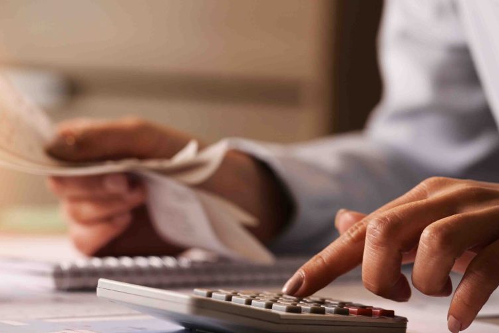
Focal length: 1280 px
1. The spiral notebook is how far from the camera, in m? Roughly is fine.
0.87
